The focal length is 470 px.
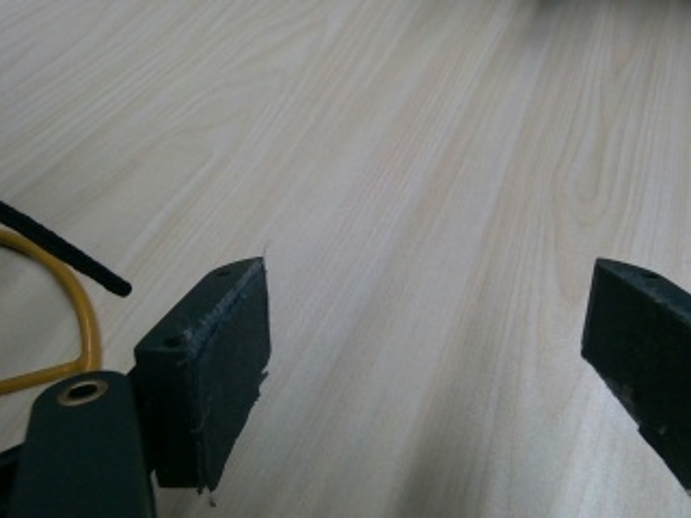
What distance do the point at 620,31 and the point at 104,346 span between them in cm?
31.6

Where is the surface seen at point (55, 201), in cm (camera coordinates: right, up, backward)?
(-12.0, 2.4, -20.4)

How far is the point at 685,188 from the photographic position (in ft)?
0.628

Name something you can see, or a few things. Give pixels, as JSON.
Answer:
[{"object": "yellow ring", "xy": [48, 314]}]

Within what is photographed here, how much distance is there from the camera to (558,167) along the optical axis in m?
0.202

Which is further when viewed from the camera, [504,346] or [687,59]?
[687,59]

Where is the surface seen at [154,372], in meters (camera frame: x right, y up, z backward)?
(-0.027, -0.016, -0.069)

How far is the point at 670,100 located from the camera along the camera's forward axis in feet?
0.745

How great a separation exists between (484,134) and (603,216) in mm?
66

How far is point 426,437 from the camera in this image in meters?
0.139

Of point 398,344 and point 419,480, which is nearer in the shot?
point 419,480

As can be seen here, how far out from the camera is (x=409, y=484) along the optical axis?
132 mm

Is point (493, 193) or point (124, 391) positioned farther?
point (493, 193)

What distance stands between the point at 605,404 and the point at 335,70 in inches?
8.04

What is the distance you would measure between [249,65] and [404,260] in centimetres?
15.1

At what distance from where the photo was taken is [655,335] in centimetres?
7.5

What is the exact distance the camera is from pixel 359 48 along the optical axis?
26.4cm

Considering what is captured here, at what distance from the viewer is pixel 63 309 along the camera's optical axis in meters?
0.173
